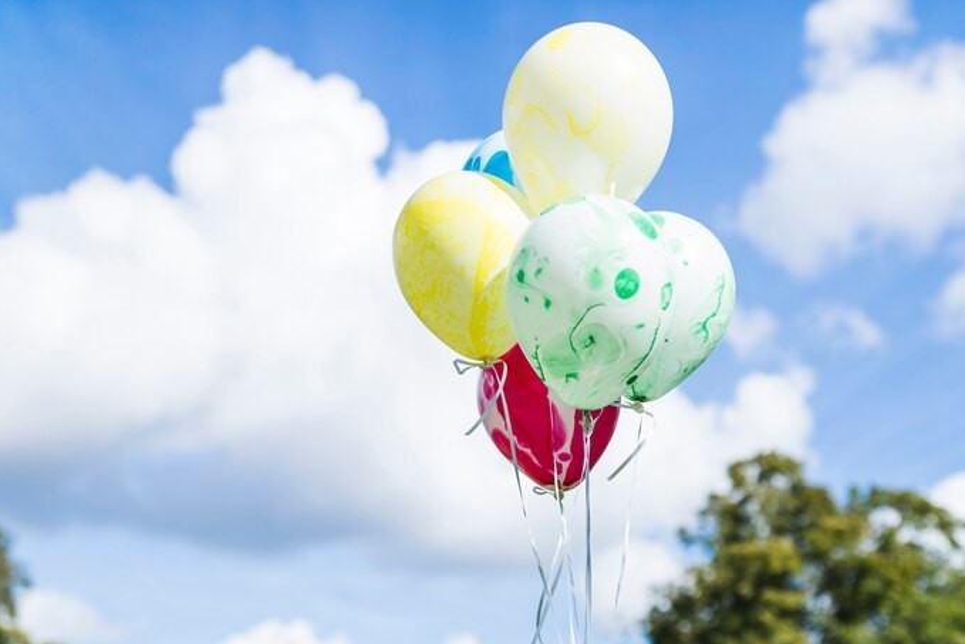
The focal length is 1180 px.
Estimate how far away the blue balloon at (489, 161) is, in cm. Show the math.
Edge pixels: (501, 129), (501, 181)
Real span ≈ 19.2 cm
Apparent span = 181 - 129 = 52 px
Depth = focal length * real span / apparent span = 1180 * 19.2 / 52 = 435.7 cm
